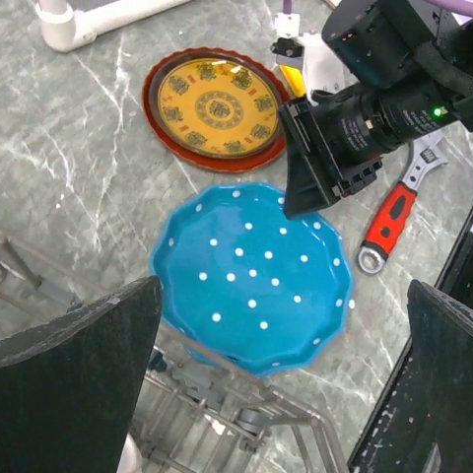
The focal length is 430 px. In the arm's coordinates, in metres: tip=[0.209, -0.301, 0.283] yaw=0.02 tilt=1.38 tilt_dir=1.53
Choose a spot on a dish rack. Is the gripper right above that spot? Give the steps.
Dish rack: at (217, 423)
Where the gripper would land: (207, 390)
Error right in the image ~ 0.012 m
Error up in the image ~ -0.025 m
Image right, in the arm's axes = (cos(yaw), sin(yaw)) = (cos(0.02), sin(0.02)) = (1.000, 0.020)
Image up, in the arm's axes = (-sin(yaw), cos(yaw)) = (-0.020, 1.000)
Move = error right * image right + error up * image up = 0.012 * (1.000, 0.020) + (-0.025) * (-0.020, 1.000) = (0.013, -0.025) m
Target = tip + move = (0.209, -0.301) + (0.013, -0.025) = (0.222, -0.326) m
Distance to move = sqrt(0.013**2 + (-0.025)**2) = 0.028 m
Lined up (within 0.02 m)? 0.028 >= 0.02, so no
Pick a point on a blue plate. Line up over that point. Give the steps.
Blue plate: at (251, 270)
Where the gripper would land: (207, 390)
Error right in the image ~ 0.030 m
Error up in the image ~ 0.115 m
Image right, in the arm's axes = (cos(yaw), sin(yaw)) = (cos(0.02), sin(0.02)) = (1.000, 0.020)
Image up, in the arm's axes = (-sin(yaw), cos(yaw)) = (-0.020, 1.000)
Move = error right * image right + error up * image up = 0.030 * (1.000, 0.020) + 0.115 * (-0.020, 1.000) = (0.028, 0.116) m
Target = tip + move = (0.209, -0.301) + (0.028, 0.116) = (0.237, -0.185) m
Distance to move = sqrt(0.028**2 + 0.116**2) = 0.119 m
Already lined up (within 0.02 m)? 0.119 >= 0.02, so no
